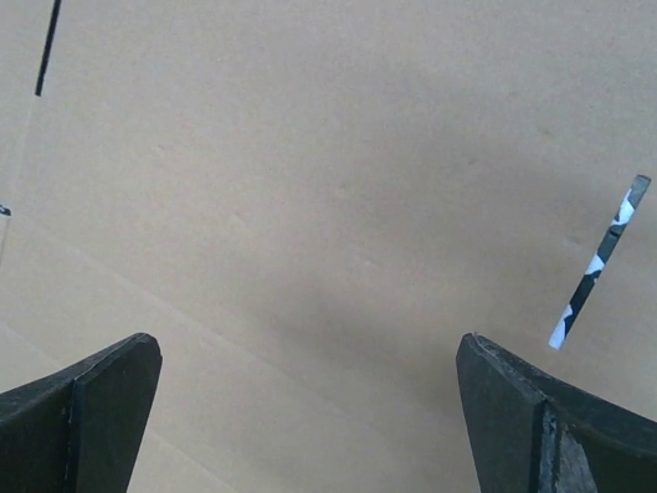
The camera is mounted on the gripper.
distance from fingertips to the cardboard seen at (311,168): 8.2 centimetres.
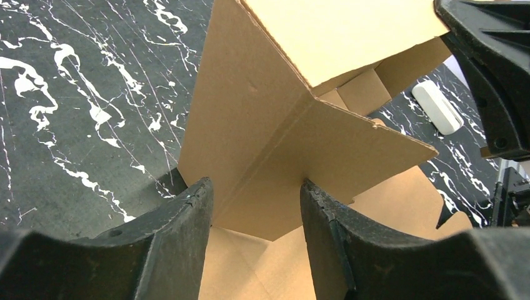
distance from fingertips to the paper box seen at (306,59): 7.4 centimetres.
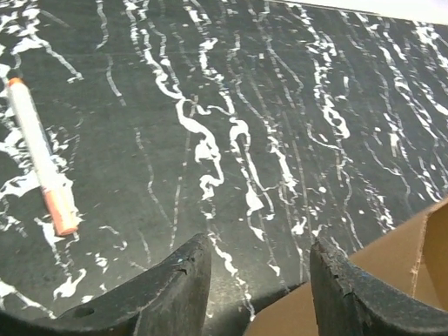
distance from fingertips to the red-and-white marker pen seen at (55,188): 17.4 centimetres.
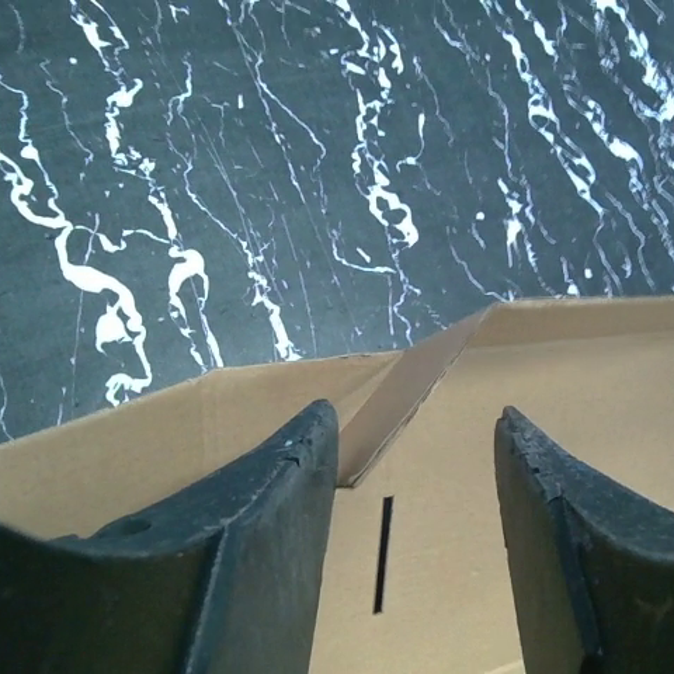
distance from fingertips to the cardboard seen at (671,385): 17.3 centimetres.
